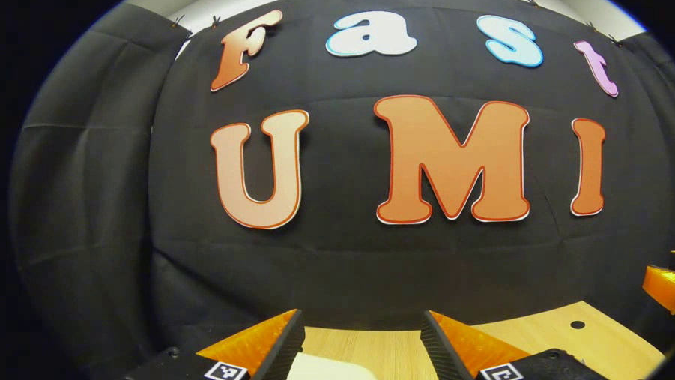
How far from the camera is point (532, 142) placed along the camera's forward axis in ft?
1.423

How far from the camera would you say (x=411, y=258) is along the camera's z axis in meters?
0.527

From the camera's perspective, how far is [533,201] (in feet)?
1.442

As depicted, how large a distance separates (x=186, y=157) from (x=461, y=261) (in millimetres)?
857

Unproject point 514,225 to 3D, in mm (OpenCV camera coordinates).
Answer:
(427, 91, 460)

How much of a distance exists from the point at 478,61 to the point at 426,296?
0.715m

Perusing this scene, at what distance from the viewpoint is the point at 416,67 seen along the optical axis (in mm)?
488

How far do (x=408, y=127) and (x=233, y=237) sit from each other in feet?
1.832

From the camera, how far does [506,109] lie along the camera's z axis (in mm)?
445

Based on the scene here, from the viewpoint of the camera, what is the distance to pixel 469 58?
1.505ft

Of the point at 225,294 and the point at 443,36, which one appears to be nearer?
the point at 443,36

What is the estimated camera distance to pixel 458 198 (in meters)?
0.482

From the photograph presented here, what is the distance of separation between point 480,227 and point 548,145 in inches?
12.24

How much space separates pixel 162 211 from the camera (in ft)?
2.242

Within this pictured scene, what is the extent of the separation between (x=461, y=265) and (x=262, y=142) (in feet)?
2.002

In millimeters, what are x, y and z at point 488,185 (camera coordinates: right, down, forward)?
(339, -18, 467)

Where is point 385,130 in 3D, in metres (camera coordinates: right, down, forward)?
(0.102, -0.149, 0.505)

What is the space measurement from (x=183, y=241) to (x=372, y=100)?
2.436ft

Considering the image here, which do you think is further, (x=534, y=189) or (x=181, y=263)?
(x=181, y=263)

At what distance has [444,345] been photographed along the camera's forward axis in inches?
3.29

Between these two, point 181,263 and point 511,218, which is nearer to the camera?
point 511,218
